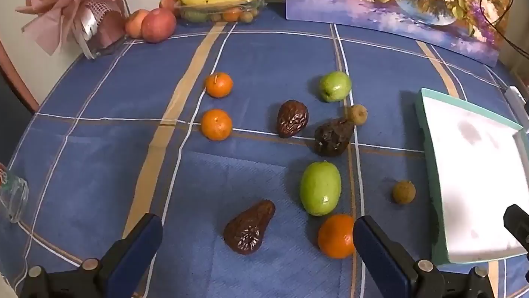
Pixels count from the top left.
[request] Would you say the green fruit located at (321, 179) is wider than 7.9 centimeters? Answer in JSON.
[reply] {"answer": false}
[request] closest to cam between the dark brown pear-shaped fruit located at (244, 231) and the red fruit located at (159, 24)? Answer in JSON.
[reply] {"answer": "dark brown pear-shaped fruit"}
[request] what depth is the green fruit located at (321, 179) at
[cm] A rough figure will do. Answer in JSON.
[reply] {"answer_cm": 19}
